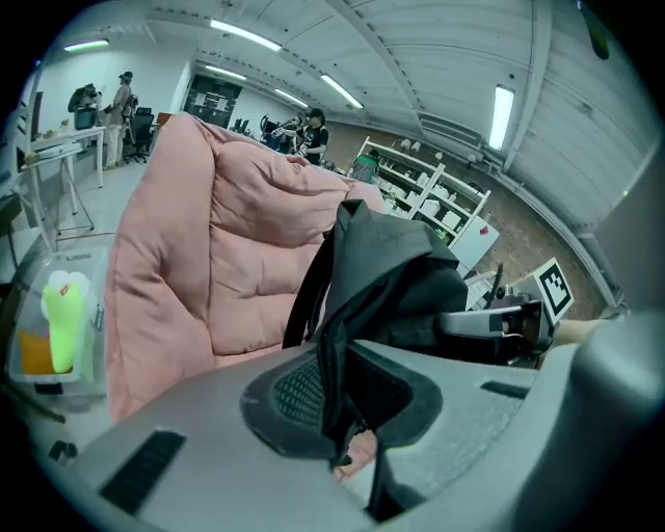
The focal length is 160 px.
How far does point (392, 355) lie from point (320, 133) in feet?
8.591

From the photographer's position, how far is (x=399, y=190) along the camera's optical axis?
3.159 m

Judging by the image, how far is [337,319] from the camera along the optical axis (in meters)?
0.092

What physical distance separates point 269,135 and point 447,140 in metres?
3.358

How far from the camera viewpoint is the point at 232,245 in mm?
326

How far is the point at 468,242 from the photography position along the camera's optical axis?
233.3cm

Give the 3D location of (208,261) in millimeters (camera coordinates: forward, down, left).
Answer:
(287, -8, 273)

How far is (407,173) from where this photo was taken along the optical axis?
2998mm

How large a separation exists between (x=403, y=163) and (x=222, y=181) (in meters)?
3.947

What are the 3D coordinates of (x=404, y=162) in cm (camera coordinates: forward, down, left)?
(301.0, -232.4, -158.5)

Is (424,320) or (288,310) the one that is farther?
(288,310)

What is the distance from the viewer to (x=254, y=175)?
295 millimetres

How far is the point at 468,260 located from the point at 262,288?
10.811ft

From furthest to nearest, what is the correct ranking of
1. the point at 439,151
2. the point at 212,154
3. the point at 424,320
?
the point at 439,151 > the point at 212,154 > the point at 424,320

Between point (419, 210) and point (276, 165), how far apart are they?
10.750 ft

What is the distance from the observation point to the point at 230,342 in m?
0.310

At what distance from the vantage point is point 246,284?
0.357m

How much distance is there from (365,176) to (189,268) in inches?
126.77

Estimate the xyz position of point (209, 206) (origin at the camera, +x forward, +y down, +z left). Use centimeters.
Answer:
(27.2, -12.6, 26.7)

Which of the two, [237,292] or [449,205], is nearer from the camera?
[237,292]

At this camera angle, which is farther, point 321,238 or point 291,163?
point 321,238

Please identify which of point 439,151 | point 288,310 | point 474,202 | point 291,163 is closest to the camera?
point 291,163

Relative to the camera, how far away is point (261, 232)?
0.366 m
